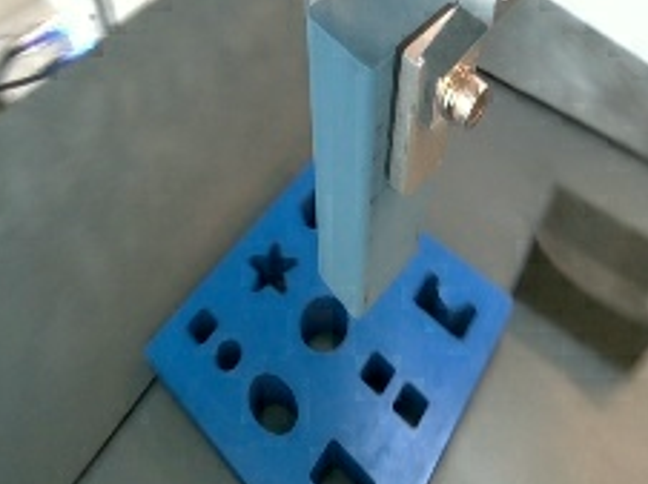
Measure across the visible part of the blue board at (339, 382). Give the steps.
True size ≈ 22.9 cm
Edge pixels: (204, 283), (440, 456)
Size in pixels = sqrt((440 - 204)^2 + (456 - 283)^2) = 293 px
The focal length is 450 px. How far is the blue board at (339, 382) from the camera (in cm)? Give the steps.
Distance from the camera = focal length * true size / size in pixels = 450 * 22.9 / 293 = 35.2 cm
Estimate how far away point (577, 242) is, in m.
0.477
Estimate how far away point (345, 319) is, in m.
0.402
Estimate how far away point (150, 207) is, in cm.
41.4
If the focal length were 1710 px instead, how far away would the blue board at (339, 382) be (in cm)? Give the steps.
Distance from the camera = focal length * true size / size in pixels = 1710 * 22.9 / 293 = 133.6 cm
